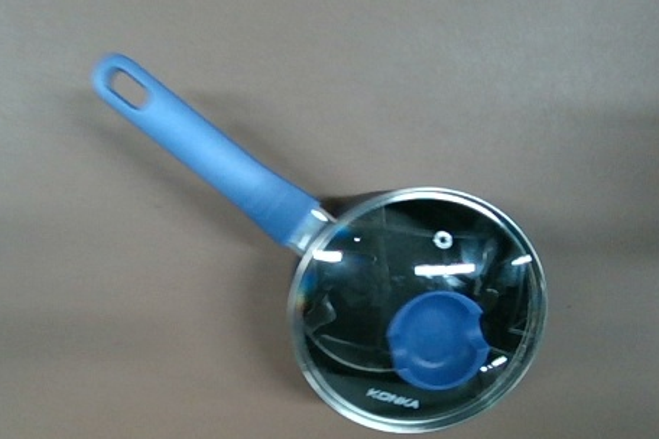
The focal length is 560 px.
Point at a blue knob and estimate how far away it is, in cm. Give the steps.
Position in the image: (441, 348)
Edge pixels: (427, 294), (449, 389)
Span in the image = sqrt((449 - 427)**2 + (389 - 294)**2) = 98 px
Physical span ~ 6.1 cm
Depth = focal length * physical span / span in the image = 560 * 6.1 / 98 = 34.9 cm
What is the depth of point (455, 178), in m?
0.44
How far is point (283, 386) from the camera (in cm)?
47.9
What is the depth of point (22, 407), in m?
0.48
